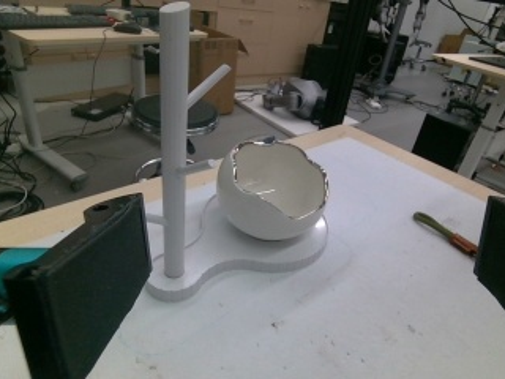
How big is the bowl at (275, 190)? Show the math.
True span ≈ 13.1 cm
Edge pixels: (218, 191), (327, 191)
Span in the image = 327 - 218 = 109 px
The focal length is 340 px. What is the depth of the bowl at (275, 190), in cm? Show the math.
Distance = focal length · true span / span in the image = 340 · 13.1 / 109 = 40.9 cm
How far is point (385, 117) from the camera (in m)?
3.11
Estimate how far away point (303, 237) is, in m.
0.44
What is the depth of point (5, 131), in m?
1.72
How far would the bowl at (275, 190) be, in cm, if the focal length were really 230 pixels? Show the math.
Distance = focal length · true span / span in the image = 230 · 13.1 / 109 = 27.6 cm
